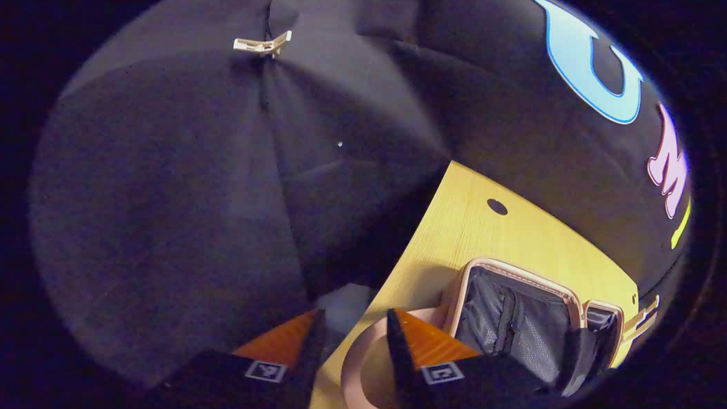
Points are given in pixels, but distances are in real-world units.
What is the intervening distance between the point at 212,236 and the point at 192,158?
0.521 ft

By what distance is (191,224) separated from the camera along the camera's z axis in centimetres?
30.0

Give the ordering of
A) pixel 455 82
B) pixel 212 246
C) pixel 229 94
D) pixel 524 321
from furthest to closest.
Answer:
pixel 455 82 → pixel 212 246 → pixel 229 94 → pixel 524 321

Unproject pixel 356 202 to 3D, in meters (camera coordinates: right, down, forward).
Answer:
(-0.018, -0.006, 0.594)

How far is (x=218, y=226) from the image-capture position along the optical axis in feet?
1.094

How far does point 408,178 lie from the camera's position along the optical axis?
61.8 cm

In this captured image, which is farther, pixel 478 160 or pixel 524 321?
pixel 478 160

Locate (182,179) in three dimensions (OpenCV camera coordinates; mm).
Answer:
(-283, -48, 264)

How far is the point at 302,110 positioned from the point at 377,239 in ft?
1.681

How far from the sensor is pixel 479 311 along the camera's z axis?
176mm

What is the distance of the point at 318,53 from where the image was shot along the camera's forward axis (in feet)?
1.049

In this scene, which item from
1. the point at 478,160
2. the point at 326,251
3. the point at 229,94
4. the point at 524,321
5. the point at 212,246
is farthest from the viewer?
the point at 326,251

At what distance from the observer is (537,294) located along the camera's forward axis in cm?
19.2

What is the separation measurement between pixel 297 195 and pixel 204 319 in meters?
0.397

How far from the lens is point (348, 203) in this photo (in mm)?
573

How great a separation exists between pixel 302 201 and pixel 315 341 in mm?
397

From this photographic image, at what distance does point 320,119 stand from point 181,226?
1.122ft

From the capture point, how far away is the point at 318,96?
0.375 m

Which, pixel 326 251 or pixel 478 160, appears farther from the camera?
pixel 326 251

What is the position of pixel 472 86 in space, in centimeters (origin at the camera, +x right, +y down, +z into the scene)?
(22.7, -28.5, 37.0)

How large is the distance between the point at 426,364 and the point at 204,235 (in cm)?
39.7

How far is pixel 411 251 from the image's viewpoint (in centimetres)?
30.4

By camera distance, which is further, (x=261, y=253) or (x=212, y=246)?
(x=261, y=253)
